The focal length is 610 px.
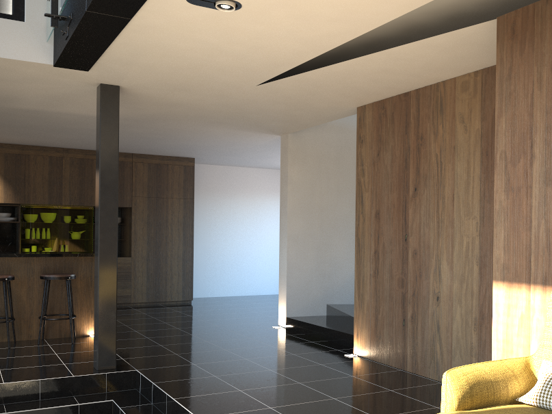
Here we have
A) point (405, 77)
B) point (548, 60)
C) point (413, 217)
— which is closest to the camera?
point (548, 60)

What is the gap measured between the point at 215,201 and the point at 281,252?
4.23 metres

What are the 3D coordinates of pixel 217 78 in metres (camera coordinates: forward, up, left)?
(5.54, 1.15, 0.52)

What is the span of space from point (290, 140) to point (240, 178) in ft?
14.4

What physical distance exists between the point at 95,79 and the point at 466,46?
329 centimetres

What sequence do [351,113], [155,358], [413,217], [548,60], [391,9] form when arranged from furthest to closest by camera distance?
[351,113], [155,358], [413,217], [391,9], [548,60]

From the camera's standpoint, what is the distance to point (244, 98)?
6313 mm

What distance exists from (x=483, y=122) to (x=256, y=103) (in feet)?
8.28

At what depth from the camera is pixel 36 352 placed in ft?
21.5

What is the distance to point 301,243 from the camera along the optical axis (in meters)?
8.47

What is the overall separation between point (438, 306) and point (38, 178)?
730 cm

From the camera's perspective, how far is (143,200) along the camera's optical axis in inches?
430

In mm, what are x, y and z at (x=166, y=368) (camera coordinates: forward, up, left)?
(5804, -1549, 1049)

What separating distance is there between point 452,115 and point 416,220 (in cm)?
102

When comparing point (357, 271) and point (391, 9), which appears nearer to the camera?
point (391, 9)

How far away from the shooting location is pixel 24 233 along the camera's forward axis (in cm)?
1040

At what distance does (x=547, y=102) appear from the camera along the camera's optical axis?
136 inches

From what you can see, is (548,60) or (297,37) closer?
(548,60)

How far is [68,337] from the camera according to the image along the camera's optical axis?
751 centimetres

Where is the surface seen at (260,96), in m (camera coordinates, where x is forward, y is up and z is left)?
(6.20, 1.12, 0.15)

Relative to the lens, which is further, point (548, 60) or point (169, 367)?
point (169, 367)

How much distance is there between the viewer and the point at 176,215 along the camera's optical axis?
11.2m

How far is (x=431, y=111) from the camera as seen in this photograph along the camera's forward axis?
18.2 ft
